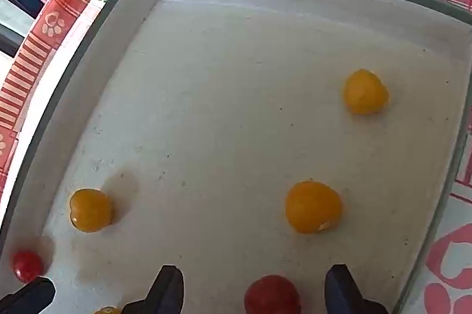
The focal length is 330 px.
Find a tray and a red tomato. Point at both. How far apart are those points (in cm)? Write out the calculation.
Tray: at (196, 99), depth ≈ 17.3 cm
Red tomato: at (271, 302), depth ≈ 12.3 cm
Difference across the image ≈ 9.9 cm
Depth difference = 17.3 - 12.3 = 5.0 cm
Straight-line distance = √(difference across the image² + depth difference²) = √(9.9² + 5.0²) = 11.1 cm
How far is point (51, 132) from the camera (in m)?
0.178
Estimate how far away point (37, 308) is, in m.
0.147
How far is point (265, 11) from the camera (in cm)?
17.2
